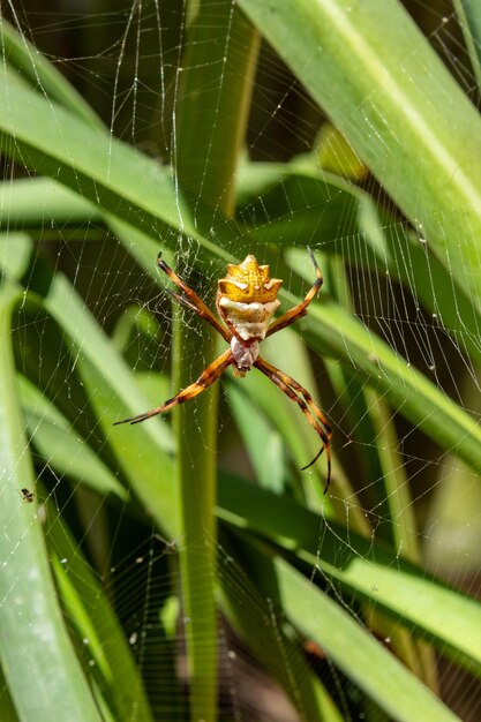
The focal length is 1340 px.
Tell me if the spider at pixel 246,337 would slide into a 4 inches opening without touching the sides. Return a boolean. true
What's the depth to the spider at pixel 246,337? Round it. 8 inches
